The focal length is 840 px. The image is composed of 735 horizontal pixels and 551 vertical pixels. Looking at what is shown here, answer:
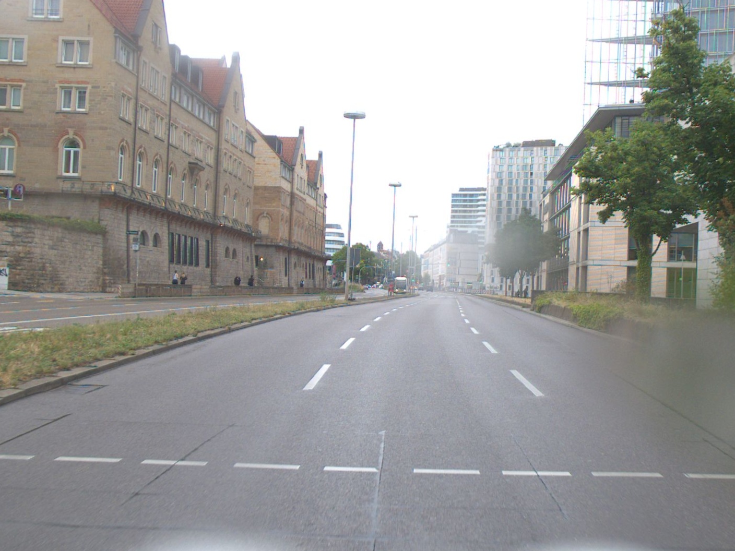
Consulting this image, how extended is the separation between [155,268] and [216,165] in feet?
59.8

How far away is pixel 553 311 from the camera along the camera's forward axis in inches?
1354

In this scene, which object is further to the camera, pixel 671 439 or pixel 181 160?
pixel 181 160

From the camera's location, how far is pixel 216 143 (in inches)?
3086

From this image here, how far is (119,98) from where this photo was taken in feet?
184

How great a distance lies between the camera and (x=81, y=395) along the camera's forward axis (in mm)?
9958

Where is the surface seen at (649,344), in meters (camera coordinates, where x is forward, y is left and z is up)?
(17.91, -6.09, -1.43)

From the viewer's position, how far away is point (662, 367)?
14.0m

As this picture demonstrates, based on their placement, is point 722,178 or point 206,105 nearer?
point 722,178

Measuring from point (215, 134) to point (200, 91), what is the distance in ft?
12.9

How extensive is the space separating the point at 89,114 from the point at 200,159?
18.9 m

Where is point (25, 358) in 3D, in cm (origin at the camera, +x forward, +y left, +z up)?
(1184, 467, -108)

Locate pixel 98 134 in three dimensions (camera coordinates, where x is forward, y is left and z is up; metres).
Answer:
(55.50, 17.35, 8.68)

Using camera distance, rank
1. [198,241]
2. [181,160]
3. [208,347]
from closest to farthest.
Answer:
[208,347] < [181,160] < [198,241]

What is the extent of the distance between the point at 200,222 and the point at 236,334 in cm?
5310

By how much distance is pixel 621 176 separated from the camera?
3494 cm

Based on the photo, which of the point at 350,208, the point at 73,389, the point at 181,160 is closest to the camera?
the point at 73,389

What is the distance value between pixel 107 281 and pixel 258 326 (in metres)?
33.6

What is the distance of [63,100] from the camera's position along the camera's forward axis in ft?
184

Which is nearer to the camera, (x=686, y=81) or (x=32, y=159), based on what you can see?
(x=686, y=81)

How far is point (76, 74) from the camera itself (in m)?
55.7

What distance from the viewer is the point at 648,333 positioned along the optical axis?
18.9m

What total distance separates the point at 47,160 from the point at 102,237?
6356mm
